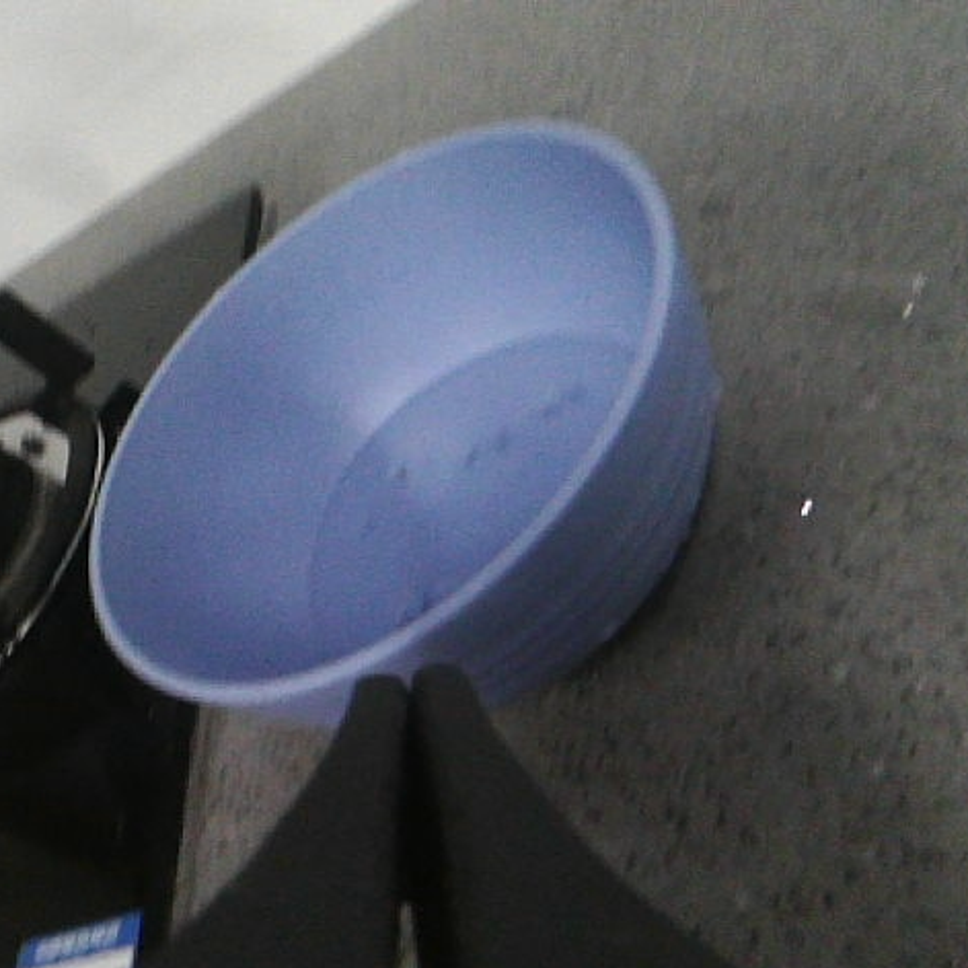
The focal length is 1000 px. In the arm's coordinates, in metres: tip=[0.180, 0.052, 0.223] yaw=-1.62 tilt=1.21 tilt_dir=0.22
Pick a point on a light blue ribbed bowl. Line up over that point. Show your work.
Light blue ribbed bowl: pixel (407, 432)
Spot straight below the gripper: (742, 956)
Gap right in the picture ≈ -0.048 m
Gap up in the picture ≈ 0.139 m
Picture right, in the arm's axes = (cos(yaw), sin(yaw)) = (cos(-1.62), sin(-1.62)) = (-0.049, -0.999)
Picture up, in the arm's axes = (-sin(yaw), cos(yaw)) = (0.999, -0.049)
Move = gap right × picture right + gap up × picture up = -0.048 × (-0.049, -0.999) + 0.139 × (0.999, -0.049) = (0.141, 0.041) m
Goal = tip + move = (0.180, 0.052) + (0.141, 0.041) = (0.321, 0.093) m
Length of the move = √(0.141² + 0.041²) = 0.147 m
Lined up already (within 0.02 m)? 0.147 ≥ 0.02, so no
